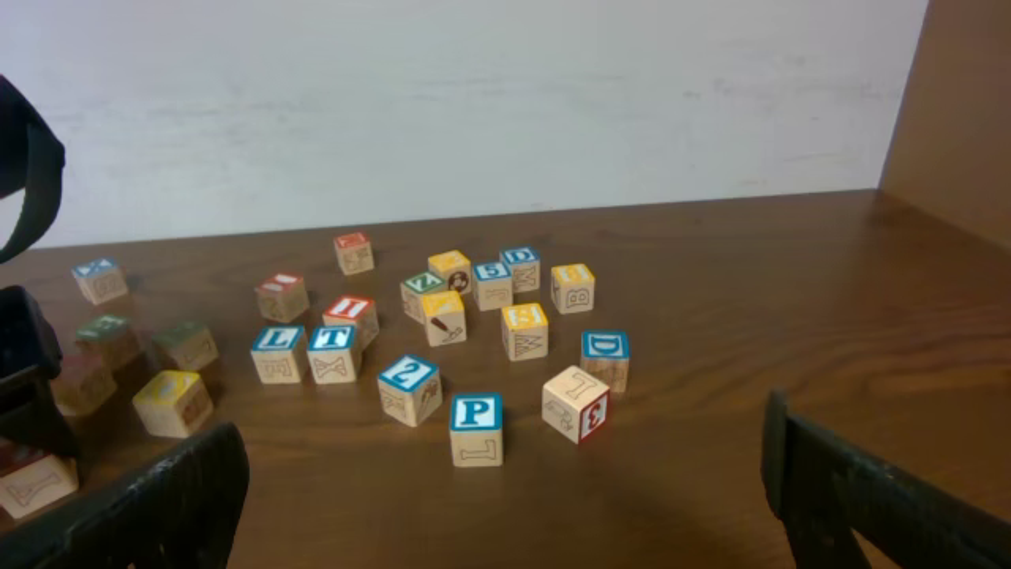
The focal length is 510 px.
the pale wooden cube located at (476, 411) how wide 2.9 cm
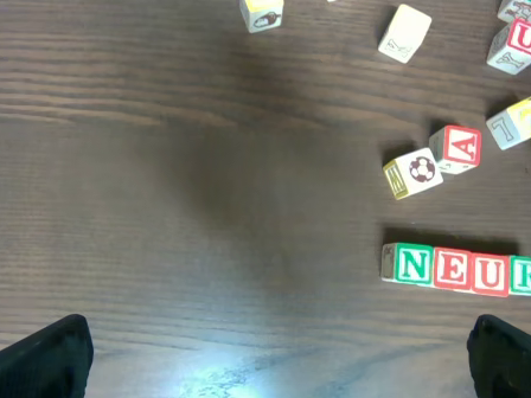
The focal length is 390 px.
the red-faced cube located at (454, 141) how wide 3.7 cm
